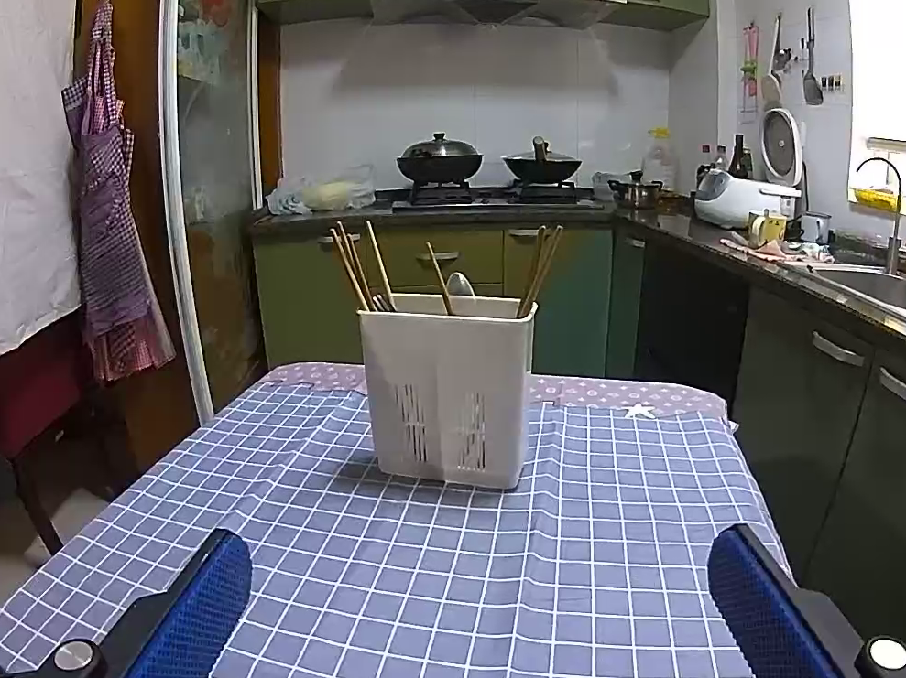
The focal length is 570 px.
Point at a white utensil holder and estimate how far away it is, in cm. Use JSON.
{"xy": [444, 378], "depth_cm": 46.0}
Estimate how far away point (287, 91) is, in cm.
209.3
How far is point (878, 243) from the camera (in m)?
1.22
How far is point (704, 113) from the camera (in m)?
1.97
